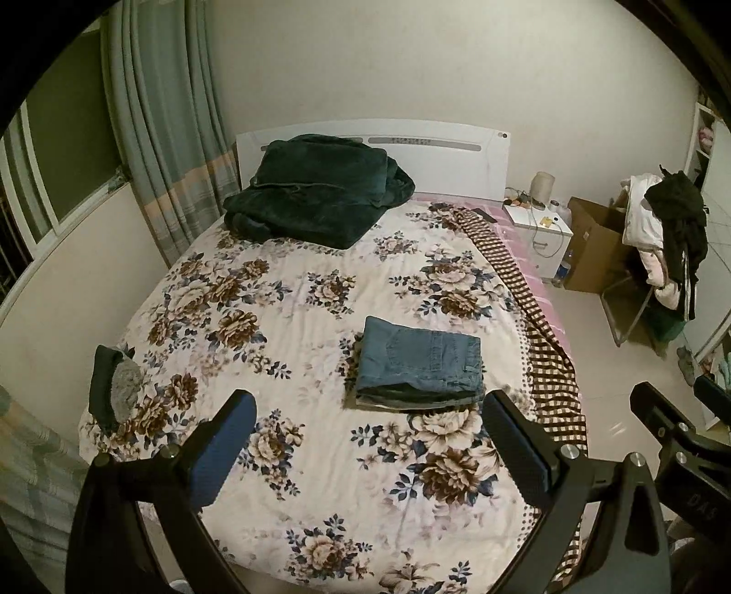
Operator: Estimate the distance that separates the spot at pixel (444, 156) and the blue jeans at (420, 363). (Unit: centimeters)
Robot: 135.3 cm
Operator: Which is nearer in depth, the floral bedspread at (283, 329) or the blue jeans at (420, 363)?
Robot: The blue jeans
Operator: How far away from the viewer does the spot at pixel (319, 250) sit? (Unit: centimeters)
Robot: 116.1 cm
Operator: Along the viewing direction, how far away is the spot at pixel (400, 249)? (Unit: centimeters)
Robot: 116.7 cm
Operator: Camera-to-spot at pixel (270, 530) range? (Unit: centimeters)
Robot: 48.2 cm
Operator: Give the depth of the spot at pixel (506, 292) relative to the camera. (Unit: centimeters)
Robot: 95.2 cm
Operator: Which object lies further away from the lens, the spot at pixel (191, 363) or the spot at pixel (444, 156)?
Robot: The spot at pixel (444, 156)
